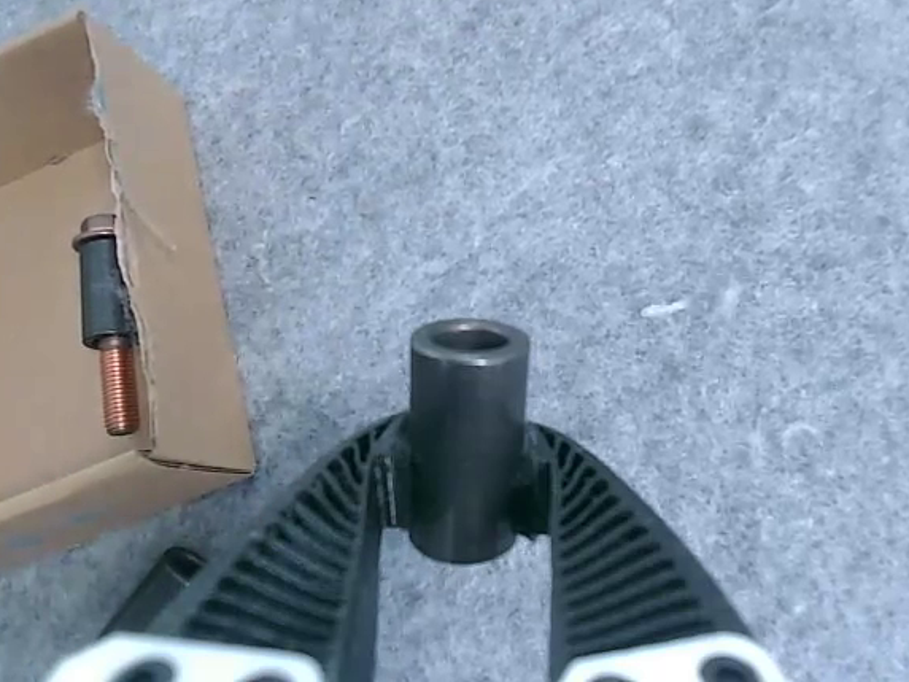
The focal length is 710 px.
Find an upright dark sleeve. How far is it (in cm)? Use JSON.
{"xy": [468, 398], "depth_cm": 11.5}
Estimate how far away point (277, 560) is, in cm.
9.1
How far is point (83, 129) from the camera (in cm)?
26.9
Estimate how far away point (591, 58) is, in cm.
23.8
